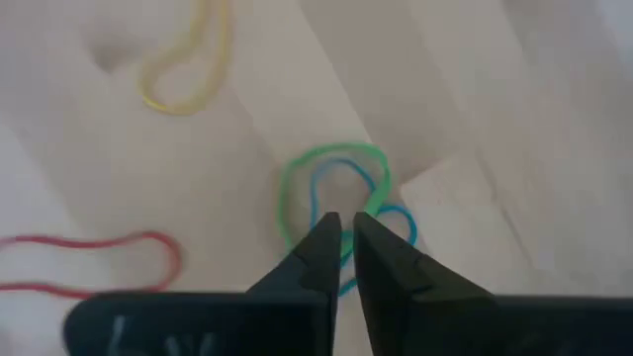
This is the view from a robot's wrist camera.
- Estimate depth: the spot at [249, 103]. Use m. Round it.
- About 0.15 m
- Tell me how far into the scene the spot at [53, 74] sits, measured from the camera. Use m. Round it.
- About 0.14 m
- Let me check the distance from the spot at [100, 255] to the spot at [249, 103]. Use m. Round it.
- About 0.10 m
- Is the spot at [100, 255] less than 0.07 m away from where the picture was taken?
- No
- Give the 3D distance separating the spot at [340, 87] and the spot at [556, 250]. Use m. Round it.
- About 0.15 m
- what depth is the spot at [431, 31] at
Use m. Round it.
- About 0.16 m
